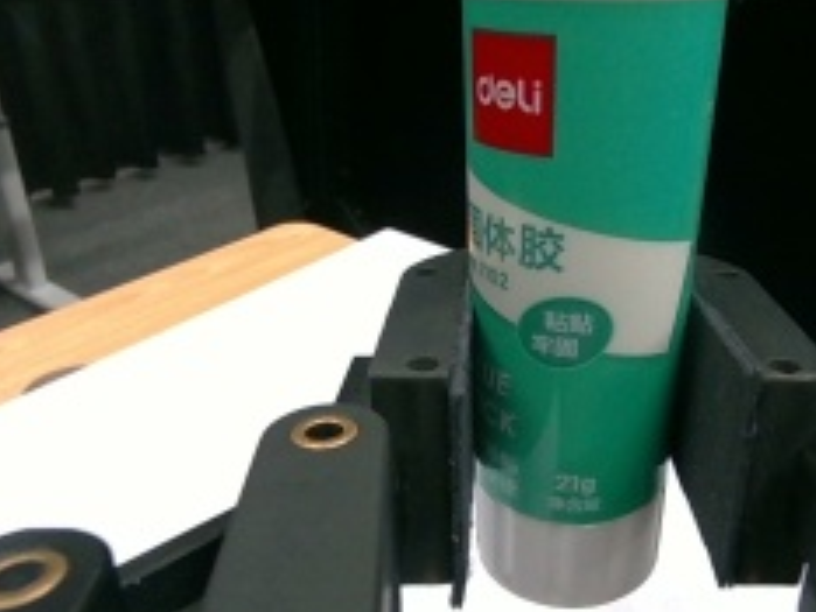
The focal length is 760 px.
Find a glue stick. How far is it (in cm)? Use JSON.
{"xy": [593, 5], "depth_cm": 7.4}
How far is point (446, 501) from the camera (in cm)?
8.4
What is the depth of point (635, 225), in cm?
8.4
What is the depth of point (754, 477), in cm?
8.4
